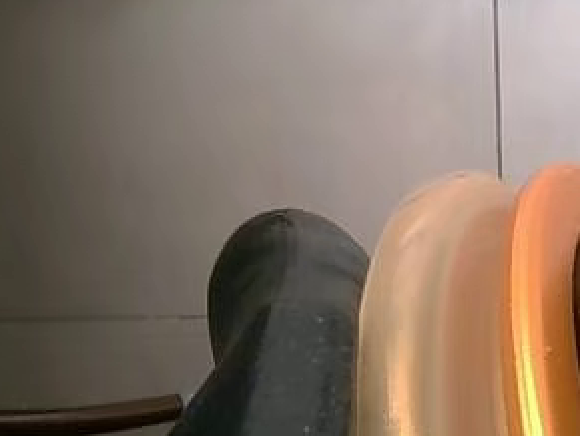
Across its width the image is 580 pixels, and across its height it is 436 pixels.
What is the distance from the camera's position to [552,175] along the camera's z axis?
9.1cm

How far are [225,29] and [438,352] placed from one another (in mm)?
622

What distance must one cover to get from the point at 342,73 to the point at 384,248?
1.883 feet

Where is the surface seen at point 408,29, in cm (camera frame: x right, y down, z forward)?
(9.4, -14.8, 63.2)

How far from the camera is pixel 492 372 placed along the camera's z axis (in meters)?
0.07

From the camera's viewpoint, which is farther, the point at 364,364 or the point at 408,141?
the point at 408,141

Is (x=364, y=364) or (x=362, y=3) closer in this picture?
(x=364, y=364)

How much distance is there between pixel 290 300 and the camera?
0.07 metres

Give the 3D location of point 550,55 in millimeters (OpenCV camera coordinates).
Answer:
(202, -126, 609)

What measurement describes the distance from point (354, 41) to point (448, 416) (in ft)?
1.96

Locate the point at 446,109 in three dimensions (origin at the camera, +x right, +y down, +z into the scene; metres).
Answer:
(0.124, -0.085, 0.630)

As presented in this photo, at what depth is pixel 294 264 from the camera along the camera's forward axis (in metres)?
0.08

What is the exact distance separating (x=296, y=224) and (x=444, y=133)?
0.55 metres

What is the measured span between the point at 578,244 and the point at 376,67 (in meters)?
0.57

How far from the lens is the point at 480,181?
0.10 m

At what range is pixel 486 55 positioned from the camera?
61.9 cm

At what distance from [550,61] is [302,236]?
569 millimetres

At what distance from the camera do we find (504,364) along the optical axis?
69mm

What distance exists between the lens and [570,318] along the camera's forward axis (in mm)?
73

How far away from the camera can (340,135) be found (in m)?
0.65

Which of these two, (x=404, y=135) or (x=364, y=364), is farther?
(x=404, y=135)
